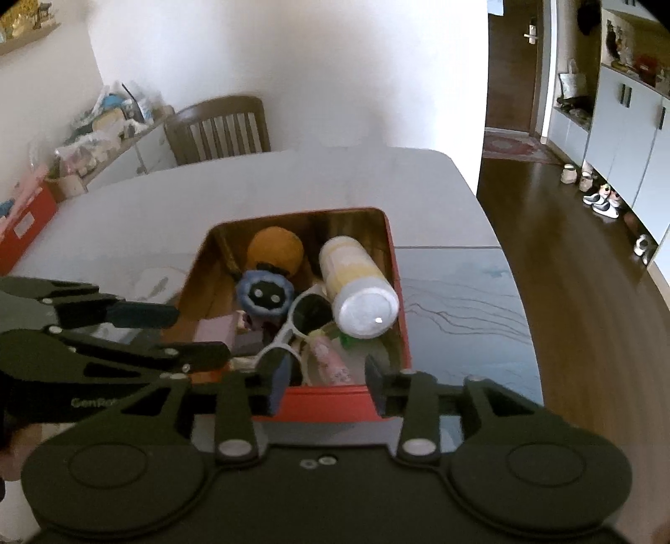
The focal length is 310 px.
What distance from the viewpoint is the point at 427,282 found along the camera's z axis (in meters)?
0.303

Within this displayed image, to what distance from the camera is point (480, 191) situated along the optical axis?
5.505ft

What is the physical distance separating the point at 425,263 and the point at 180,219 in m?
0.374

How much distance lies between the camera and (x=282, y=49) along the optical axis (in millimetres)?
887

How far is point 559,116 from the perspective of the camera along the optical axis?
1.783m

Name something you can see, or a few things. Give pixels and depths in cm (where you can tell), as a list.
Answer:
- wooden chair (222, 130): 110.2 cm
- red tin box (398, 301): 20.6 cm
- blue-purple toy (262, 295): 25.0 cm
- red carton (25, 222)
- orange ball (274, 249): 28.3 cm

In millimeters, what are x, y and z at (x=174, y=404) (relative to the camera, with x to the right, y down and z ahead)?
(-40, 31, 70)

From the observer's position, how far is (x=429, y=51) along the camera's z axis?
0.834 m

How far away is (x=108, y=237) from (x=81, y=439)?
0.562m

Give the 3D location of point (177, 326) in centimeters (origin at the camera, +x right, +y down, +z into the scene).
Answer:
(-12.6, 3.3, 23.9)

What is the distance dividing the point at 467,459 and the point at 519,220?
5.914 ft

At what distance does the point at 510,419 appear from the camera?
61 mm

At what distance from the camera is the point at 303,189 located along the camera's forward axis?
45.4 cm

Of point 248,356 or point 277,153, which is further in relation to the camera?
point 277,153

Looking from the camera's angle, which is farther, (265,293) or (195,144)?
(195,144)

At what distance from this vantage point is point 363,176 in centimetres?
45.9

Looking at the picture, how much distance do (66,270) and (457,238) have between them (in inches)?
25.26

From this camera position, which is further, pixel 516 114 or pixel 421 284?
pixel 516 114
